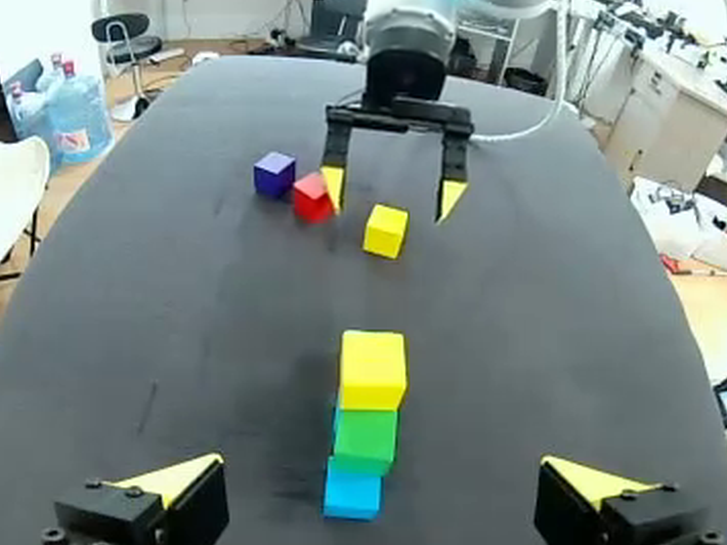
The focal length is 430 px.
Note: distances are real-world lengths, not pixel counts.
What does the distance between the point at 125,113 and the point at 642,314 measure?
246.2cm

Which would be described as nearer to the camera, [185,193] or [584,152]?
[185,193]

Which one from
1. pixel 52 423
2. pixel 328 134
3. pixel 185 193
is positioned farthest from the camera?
pixel 185 193

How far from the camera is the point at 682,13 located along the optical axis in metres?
1.43

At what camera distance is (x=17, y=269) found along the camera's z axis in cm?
123.3

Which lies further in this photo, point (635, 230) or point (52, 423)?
point (635, 230)

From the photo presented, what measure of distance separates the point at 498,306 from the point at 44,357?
1.265 ft

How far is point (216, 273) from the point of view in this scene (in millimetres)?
348

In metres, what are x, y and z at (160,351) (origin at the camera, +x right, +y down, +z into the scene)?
(-0.152, 0.056, 0.294)

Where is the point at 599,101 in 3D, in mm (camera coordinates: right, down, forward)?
(1336, -1016, 2084)

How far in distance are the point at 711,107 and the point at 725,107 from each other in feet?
0.33

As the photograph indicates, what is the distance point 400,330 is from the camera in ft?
1.08

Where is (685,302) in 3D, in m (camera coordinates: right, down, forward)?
(1.410, 0.102, 1.512)

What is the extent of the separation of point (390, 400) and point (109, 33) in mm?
2212

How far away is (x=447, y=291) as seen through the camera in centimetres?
36.2

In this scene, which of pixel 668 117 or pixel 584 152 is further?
pixel 668 117

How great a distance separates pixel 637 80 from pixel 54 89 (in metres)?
2.73

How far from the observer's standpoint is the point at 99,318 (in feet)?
1.00

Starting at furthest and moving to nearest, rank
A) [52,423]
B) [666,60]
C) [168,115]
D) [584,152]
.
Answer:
[666,60]
[584,152]
[168,115]
[52,423]

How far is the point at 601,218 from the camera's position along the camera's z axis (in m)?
0.47

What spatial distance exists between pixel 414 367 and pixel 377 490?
11.0cm

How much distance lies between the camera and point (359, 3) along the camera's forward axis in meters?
1.85

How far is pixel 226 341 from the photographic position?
0.31 meters
